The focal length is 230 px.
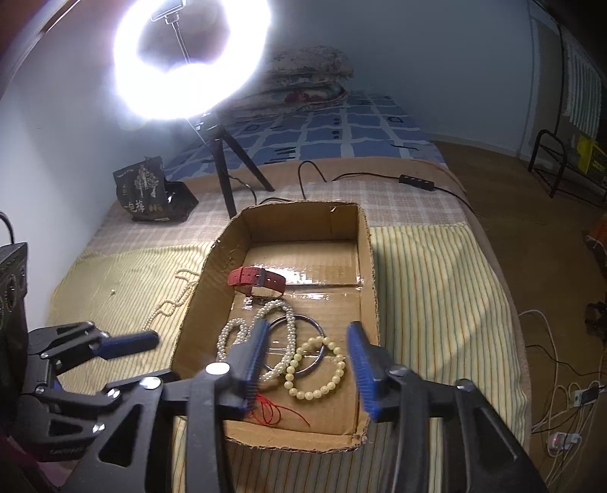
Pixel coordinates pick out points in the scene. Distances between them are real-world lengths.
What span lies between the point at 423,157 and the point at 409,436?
1.984 feet

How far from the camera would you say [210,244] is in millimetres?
351

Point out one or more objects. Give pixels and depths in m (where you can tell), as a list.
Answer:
- tripod (221, 167): 0.353 m
- lit ring light (190, 61)
- black printed bag (146, 190): 0.396 m

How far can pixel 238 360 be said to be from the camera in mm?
86

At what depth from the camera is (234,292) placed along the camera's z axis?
28.6cm

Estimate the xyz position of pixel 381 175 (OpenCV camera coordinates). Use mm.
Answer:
(150, -175, 424)

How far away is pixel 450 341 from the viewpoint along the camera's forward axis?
202mm

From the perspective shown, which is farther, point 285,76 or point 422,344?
point 285,76

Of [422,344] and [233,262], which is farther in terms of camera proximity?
[233,262]

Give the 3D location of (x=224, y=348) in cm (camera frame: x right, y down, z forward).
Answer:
(-8.9, 9.3, 23.3)

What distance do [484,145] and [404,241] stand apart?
5.650 ft

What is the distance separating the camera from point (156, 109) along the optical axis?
0.26 metres

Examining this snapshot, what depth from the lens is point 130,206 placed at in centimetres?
43.8

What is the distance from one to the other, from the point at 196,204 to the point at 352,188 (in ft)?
1.09

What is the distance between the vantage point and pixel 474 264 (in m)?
0.25

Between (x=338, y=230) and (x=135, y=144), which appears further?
(x=135, y=144)

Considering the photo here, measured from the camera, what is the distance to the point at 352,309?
0.25 metres

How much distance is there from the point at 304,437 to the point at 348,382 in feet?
0.22
